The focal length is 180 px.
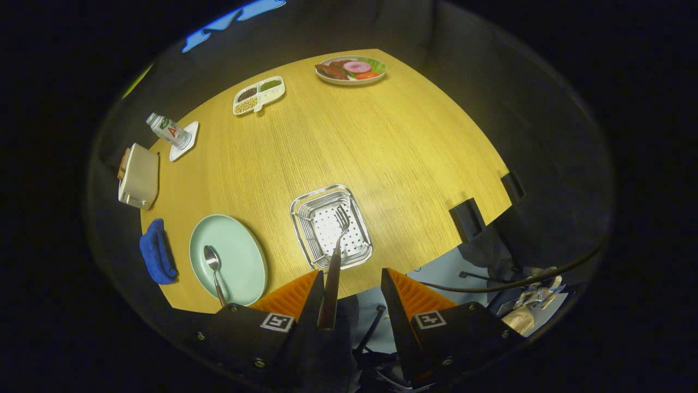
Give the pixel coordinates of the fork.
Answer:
(334, 256)

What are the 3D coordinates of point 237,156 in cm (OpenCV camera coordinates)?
(-25.8, -10.8, 31.6)

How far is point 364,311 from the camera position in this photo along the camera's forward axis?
2.948 ft

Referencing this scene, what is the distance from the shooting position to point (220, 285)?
0.228 m

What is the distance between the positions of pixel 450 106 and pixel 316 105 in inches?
13.89

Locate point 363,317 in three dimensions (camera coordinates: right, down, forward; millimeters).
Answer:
(61, 877, 885)

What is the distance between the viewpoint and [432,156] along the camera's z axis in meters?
0.311

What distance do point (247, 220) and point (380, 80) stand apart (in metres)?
0.517

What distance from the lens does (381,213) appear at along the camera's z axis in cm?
27.7

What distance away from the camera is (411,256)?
0.254m

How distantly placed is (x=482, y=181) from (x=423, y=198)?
156 mm

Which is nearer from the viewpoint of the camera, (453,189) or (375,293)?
(453,189)

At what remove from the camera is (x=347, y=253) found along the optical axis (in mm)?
254

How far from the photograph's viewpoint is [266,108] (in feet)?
1.176

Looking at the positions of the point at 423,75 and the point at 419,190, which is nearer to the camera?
the point at 419,190

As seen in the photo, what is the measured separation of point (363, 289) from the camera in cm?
23.9

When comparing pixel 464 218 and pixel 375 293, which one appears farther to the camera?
pixel 375 293

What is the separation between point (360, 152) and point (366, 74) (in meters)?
0.295
